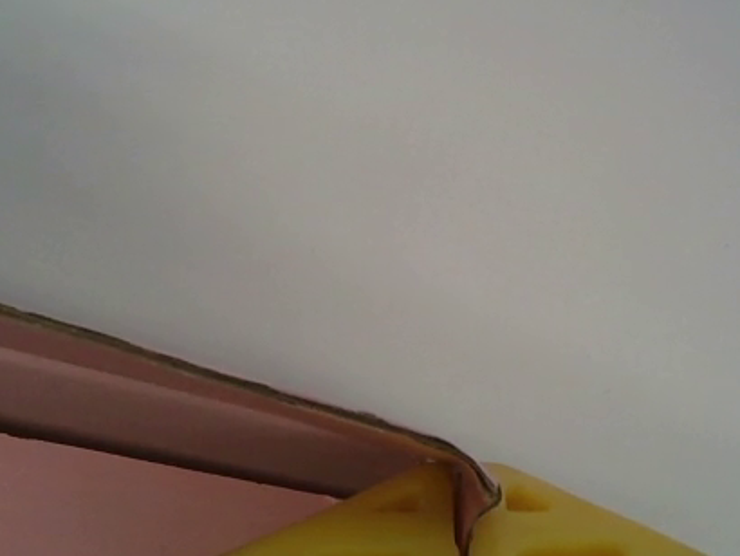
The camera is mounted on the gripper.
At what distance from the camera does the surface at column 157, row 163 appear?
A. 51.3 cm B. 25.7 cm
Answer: B. 25.7 cm
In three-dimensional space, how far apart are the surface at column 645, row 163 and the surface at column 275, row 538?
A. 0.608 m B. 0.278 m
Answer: B. 0.278 m
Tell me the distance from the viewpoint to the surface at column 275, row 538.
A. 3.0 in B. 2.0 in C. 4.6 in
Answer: A. 3.0 in
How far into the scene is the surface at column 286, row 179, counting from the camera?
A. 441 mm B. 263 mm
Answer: B. 263 mm
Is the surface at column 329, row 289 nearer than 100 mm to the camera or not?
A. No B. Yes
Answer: A. No
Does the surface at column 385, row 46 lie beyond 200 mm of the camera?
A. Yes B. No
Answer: A. Yes
